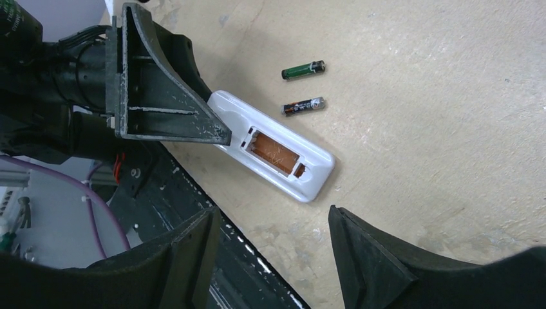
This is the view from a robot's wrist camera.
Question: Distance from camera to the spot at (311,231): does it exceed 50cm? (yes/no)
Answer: No.

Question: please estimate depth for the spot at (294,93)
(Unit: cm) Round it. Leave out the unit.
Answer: 27

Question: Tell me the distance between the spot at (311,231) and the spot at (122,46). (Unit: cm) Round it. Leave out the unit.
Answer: 22

